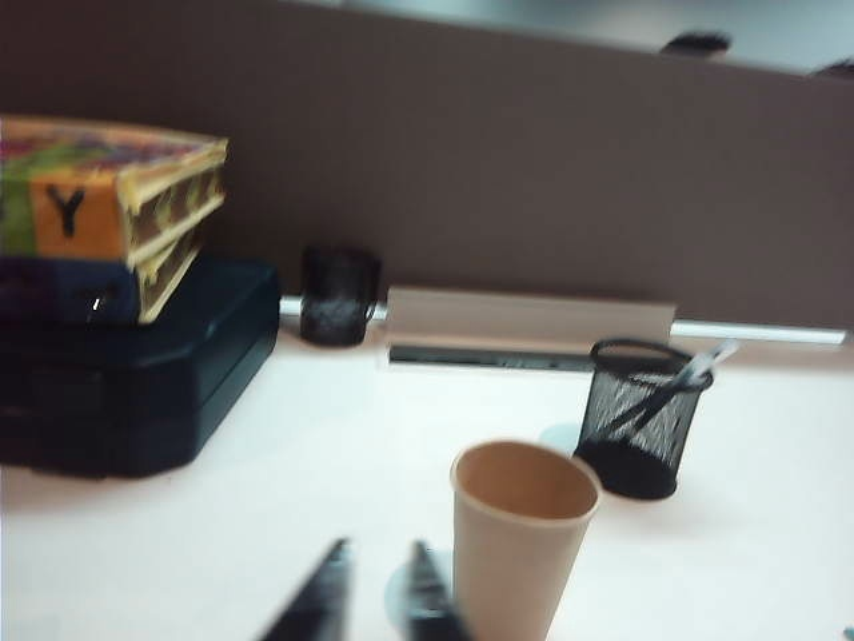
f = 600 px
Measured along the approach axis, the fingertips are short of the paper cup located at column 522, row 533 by 13.2 cm.
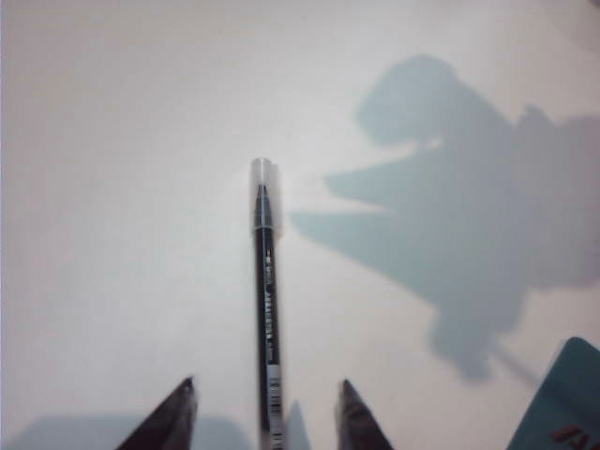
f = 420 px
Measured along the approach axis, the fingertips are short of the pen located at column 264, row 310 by 5.8 cm.
